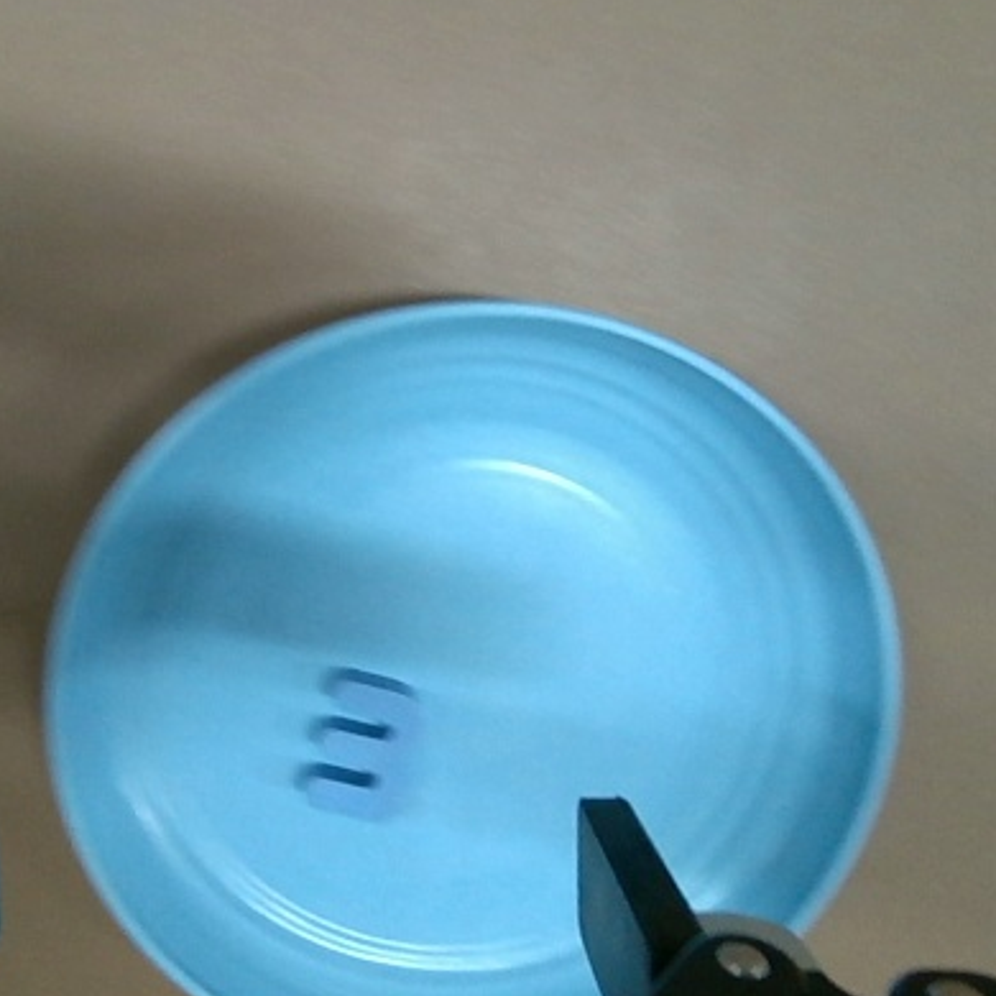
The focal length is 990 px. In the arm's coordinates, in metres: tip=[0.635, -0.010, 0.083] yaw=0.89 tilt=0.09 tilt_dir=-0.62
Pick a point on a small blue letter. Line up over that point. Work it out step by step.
Small blue letter: pixel (361, 739)
Going straight down, the gripper lands at: (303, 632)
Offset right in the image ≈ 0.014 m
Offset up in the image ≈ -0.026 m
Image right, in the arm's axes = (cos(yaw), sin(yaw)) = (cos(0.89), sin(0.89)) = (0.629, 0.777)
Image up, in the arm's axes = (-sin(yaw), cos(yaw)) = (-0.777, 0.629)
Move = offset right × image right + offset up × image up = 0.014 × (0.629, 0.777) + (-0.026) × (-0.777, 0.629) = (0.029, -0.005) m
New position = tip + move = (0.635, -0.010) + (0.029, -0.005) = (0.664, -0.015) m
Length of the move = √(0.029² + (-0.005)²) = 0.029 m
Lined up before the move (within 0.02 m)? 0.029 ≥ 0.02, so no
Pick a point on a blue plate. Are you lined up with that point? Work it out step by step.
Blue plate: pixel (757, 603)
Going straight down, the gripper lands at: (303, 632)
Offset right in the image ≈ 0.109 m
Offset up in the image ≈ 0.006 m
Image right, in the arm's axes = (cos(yaw), sin(yaw)) = (cos(0.89), sin(0.89)) = (0.629, 0.777)
Image up, in the arm's axes = (-sin(yaw), cos(yaw)) = (-0.777, 0.629)
Move = offset right × image right + offset up × image up = 0.109 × (0.629, 0.777) + 0.006 × (-0.777, 0.629) = (0.064, 0.088) m
New position = tip + move = (0.635, -0.010) + (0.064, 0.088) = (0.699, 0.078) m
Length of the move = √(0.064² + 0.088²) = 0.109 m
Lined up (within 0.02 m)? 0.109 ≥ 0.02, so no
